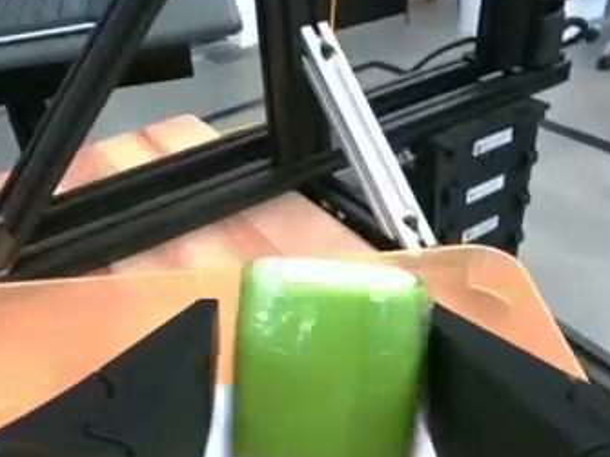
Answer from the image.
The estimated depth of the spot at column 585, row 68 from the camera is 9.1 ft.
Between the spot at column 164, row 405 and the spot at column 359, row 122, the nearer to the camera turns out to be the spot at column 164, row 405.
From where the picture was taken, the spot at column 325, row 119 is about 1.3 ft away.
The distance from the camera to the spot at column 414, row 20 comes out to 11.4 ft.
